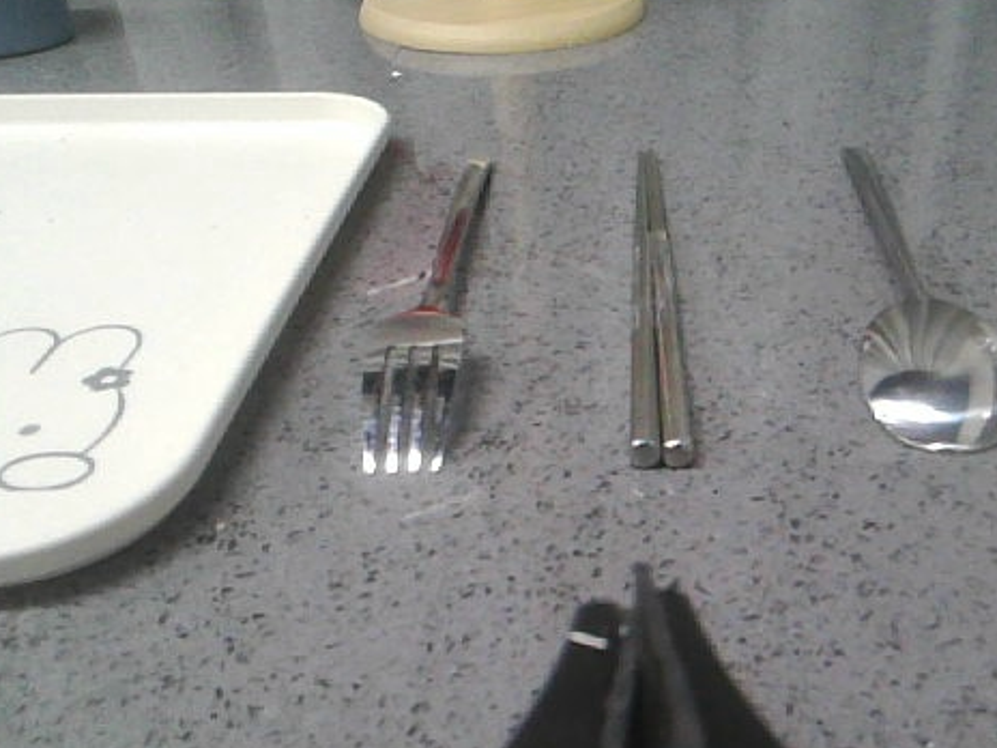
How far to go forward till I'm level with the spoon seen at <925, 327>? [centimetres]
17.2cm
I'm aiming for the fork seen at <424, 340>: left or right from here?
Left
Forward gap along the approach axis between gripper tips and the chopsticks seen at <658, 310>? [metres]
0.183m
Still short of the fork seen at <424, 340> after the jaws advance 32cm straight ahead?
No
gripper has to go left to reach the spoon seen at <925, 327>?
No
